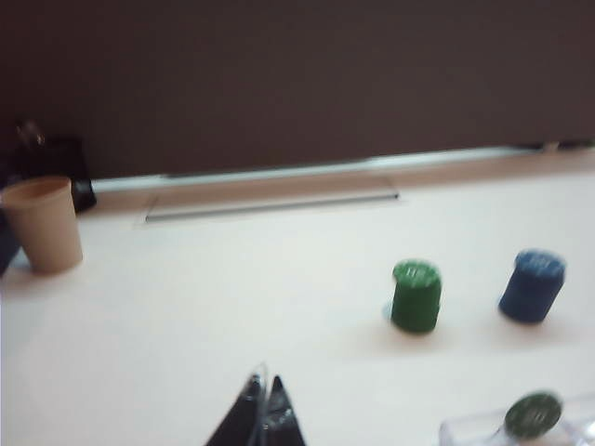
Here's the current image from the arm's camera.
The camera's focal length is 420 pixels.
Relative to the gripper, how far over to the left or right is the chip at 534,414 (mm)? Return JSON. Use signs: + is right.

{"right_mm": 152}

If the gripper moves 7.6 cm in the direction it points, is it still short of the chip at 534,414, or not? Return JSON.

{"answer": true}

